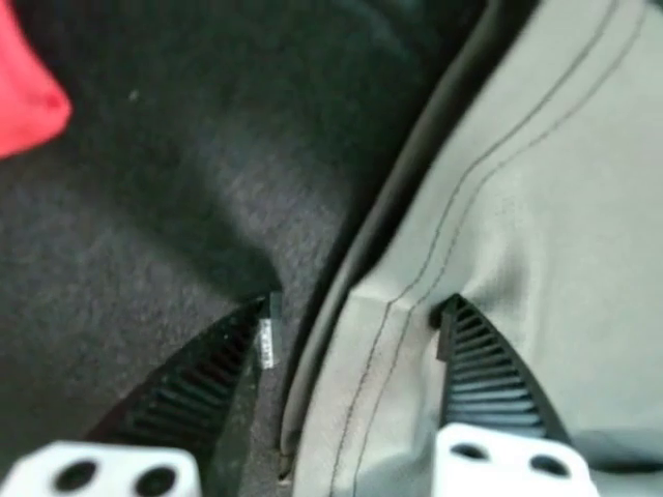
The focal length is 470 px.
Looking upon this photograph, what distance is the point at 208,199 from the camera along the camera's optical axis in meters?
0.128

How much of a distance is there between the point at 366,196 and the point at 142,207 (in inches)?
2.43

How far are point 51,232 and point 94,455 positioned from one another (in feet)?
0.276

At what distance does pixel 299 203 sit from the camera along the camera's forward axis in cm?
12.6

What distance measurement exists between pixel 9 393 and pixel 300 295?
10.2cm

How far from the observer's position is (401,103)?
0.119 metres

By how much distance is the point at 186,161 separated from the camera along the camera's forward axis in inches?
4.92

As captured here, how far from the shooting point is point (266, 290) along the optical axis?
13.3cm

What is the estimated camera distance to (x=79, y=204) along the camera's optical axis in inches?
5.11

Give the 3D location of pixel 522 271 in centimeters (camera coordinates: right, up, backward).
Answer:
(5.3, -0.6, -13.0)

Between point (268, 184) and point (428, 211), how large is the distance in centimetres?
4.3

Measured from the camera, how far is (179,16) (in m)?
0.114

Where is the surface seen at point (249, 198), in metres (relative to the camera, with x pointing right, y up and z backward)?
(-0.022, 0.014, -0.127)

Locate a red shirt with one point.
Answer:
[26,98]

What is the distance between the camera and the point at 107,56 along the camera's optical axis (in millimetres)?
117
